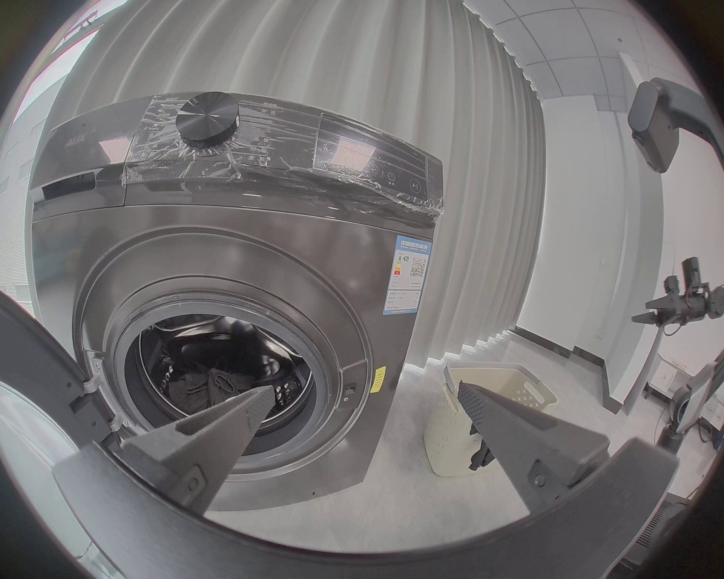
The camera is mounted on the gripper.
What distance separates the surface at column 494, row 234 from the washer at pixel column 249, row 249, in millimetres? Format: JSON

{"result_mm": 1368}

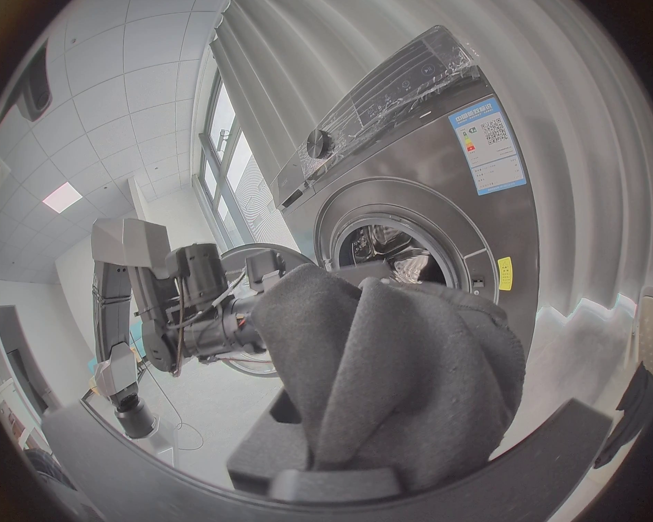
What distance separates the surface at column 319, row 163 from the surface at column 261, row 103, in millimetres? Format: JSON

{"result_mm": 1024}

